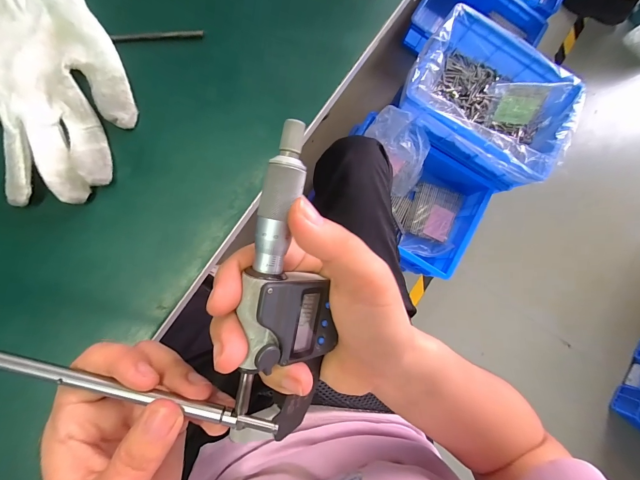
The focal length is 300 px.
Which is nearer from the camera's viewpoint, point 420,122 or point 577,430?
point 420,122

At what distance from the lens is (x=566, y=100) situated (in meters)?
0.725

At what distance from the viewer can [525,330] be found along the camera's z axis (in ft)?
4.046

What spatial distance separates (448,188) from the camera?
0.871 m

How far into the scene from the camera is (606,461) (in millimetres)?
997

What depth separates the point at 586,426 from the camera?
3.413 ft

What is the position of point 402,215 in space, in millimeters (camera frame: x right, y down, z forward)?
(241, -74, 865)

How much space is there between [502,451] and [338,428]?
0.443ft

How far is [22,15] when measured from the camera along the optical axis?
0.201 meters

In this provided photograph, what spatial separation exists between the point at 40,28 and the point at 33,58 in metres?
0.024

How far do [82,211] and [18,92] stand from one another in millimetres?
84

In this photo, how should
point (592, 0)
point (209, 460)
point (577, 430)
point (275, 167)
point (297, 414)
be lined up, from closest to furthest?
point (275, 167) < point (297, 414) < point (209, 460) < point (592, 0) < point (577, 430)

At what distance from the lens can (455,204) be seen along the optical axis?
87.1cm

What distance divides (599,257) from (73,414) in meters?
1.498

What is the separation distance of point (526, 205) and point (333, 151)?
118.4cm

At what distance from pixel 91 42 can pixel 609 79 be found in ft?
5.273

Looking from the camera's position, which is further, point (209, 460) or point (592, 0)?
point (592, 0)

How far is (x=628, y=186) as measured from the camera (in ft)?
3.545

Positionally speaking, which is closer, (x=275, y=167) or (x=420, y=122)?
(x=275, y=167)

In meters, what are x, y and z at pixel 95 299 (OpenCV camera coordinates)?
(-0.164, 0.043, 0.218)

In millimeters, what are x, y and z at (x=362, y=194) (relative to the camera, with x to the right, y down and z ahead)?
(64, -69, 445)

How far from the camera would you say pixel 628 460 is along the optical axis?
0.982m

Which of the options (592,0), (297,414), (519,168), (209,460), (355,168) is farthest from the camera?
(592,0)
